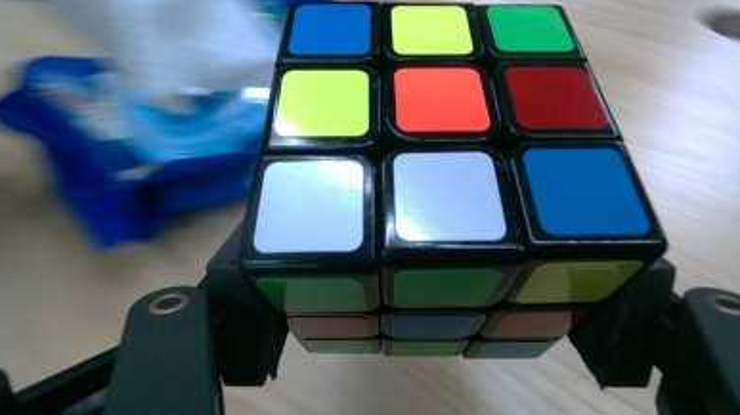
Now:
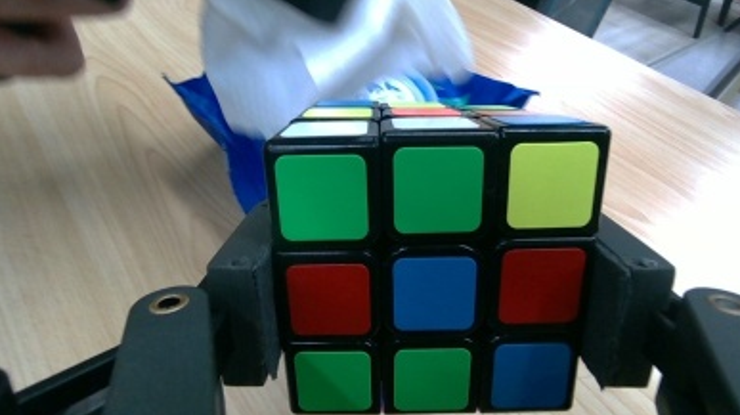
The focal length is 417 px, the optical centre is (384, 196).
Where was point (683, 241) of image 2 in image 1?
hidden
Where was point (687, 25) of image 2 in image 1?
out of view
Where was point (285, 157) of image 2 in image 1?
moved
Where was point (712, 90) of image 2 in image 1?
out of view
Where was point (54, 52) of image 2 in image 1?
out of view
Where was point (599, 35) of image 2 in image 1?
out of view
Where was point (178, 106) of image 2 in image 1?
hidden
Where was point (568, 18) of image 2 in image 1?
out of view
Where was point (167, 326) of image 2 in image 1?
on the gripper
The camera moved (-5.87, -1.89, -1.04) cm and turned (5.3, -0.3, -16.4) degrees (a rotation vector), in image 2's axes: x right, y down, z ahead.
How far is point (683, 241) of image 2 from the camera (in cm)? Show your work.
Match in image 1: hidden, so can't triangulate
Depth by eye: about 25.3 cm
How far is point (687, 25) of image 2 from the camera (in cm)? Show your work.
Match in image 1: out of view, so can't triangulate
Depth by eye: about 279.5 cm
